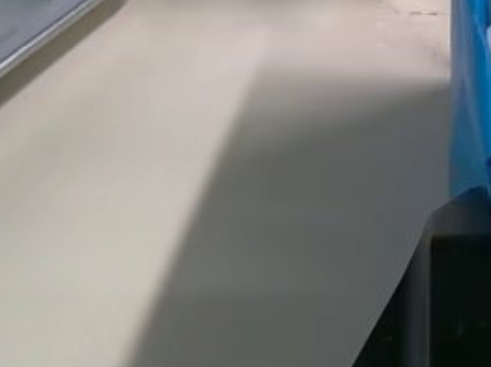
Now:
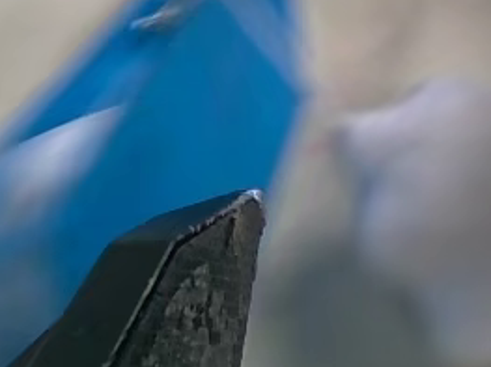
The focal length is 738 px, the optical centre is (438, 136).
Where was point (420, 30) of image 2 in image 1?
out of view
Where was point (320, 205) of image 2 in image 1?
out of view
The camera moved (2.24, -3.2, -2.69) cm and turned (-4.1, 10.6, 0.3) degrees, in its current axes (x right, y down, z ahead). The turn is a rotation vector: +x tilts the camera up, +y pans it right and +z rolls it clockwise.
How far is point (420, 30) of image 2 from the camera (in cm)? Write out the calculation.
Match in image 1: out of view, so can't triangulate
Depth by eye ≈ 36.2 cm
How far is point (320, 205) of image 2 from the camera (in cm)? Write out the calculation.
Match in image 1: out of view, so can't triangulate
Depth by eye ≈ 24.1 cm
